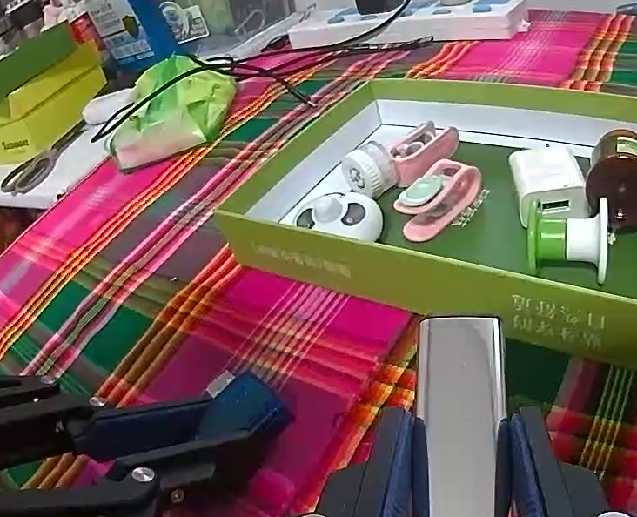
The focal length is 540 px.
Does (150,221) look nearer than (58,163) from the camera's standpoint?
Yes

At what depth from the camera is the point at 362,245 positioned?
8.01 inches

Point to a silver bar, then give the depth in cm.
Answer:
(462, 445), 10.9 cm

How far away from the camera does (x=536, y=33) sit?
438 millimetres

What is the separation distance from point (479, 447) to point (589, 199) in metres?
0.136

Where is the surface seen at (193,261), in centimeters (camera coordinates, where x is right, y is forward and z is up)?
(-7.1, 29.9, -0.1)

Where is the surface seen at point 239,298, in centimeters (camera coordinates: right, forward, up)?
(-3.9, 26.0, -1.9)

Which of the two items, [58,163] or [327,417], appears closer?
[327,417]

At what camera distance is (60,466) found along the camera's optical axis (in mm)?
215

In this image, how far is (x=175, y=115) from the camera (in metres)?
0.412

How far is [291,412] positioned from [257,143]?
0.820ft

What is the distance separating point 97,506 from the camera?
12.4 centimetres

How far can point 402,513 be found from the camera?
3.55 inches

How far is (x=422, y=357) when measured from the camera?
127mm

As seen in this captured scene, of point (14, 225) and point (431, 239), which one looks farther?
point (14, 225)

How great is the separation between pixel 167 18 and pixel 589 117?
2.098 feet

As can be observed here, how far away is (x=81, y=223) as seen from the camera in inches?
15.94

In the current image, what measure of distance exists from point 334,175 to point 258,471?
18.7 centimetres
